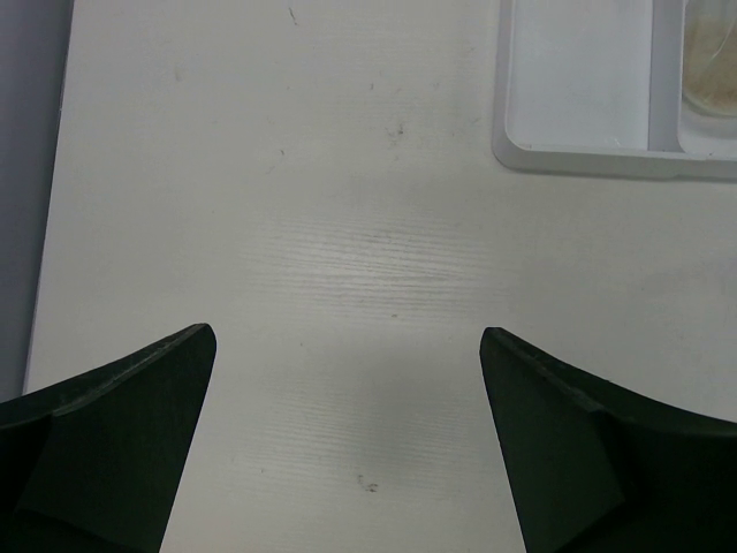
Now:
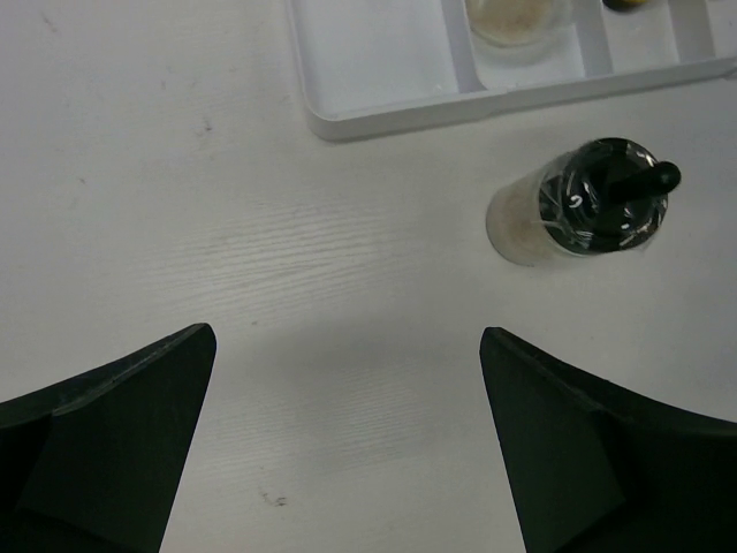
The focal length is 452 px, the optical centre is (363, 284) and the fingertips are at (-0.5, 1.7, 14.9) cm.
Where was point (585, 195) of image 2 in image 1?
out of view
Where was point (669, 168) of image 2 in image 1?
out of view
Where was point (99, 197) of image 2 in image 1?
[292, 169]
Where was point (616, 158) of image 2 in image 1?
out of view
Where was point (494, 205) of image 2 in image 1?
[656, 266]
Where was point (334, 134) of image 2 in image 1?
[516, 162]
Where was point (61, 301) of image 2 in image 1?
[236, 250]
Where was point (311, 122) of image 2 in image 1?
[496, 146]
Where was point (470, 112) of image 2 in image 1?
[655, 170]
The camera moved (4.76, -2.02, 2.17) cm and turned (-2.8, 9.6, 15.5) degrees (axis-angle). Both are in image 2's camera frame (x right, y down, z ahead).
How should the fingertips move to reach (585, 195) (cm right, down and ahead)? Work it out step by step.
In image 1: out of view, so can't triangulate
Estimated depth ~ 23.1 cm
Right of the camera ~ 11.5 cm
Down from the camera ~ -4.6 cm
Offset = (right, down, depth) - fingertips = (11.5, -4.6, 23.1) - (-0.5, 1.7, 14.9) = (12.0, -6.3, 8.2) cm
Between the fingers? no
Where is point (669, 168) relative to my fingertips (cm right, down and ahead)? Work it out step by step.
In image 1: out of view, so can't triangulate
Estimated depth ~ 19.8 cm
Right of the camera ~ 13.6 cm
Down from the camera ~ -5.1 cm
Offset = (right, down, depth) - fingertips = (13.6, -5.1, 19.8) - (-0.5, 1.7, 14.9) = (14.1, -6.8, 4.9) cm
Between the fingers? no
